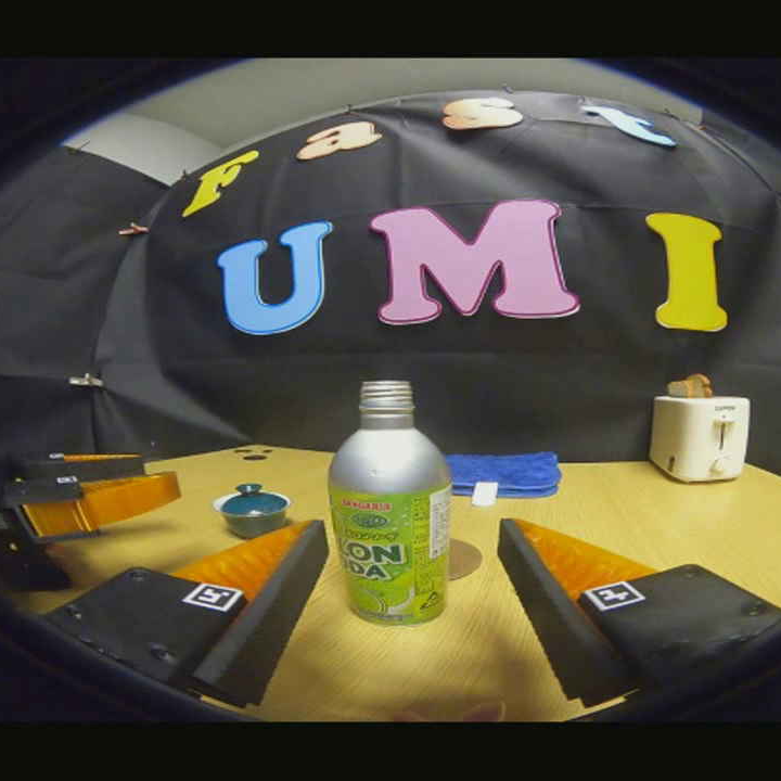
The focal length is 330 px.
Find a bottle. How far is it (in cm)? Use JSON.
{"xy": [389, 510], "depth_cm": 17.9}
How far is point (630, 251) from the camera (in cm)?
44.1
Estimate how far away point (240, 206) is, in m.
0.564
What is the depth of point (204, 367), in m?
0.698
